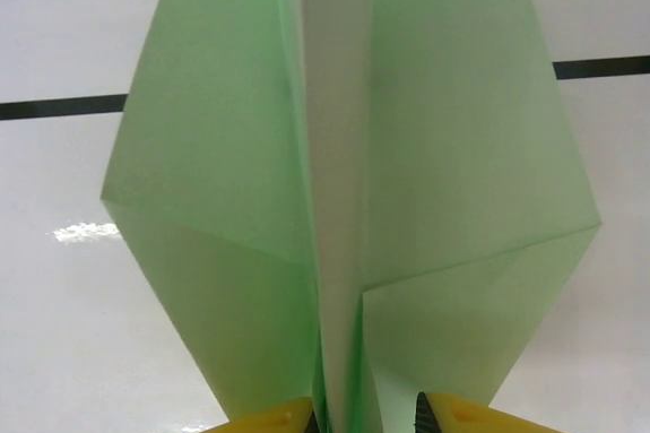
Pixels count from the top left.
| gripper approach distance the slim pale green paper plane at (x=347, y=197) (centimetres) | 3 |
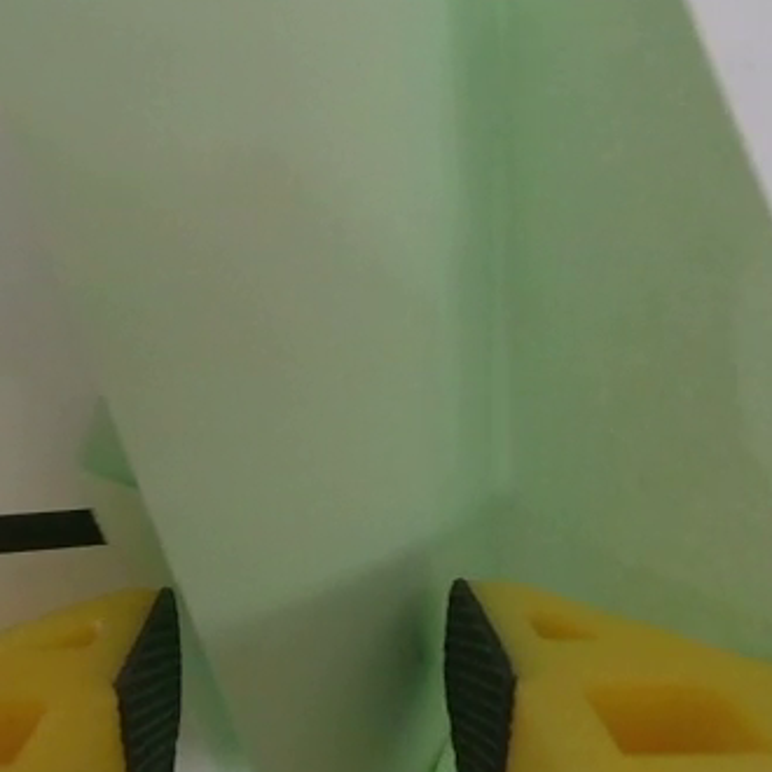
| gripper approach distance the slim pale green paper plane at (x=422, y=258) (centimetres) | 4 |
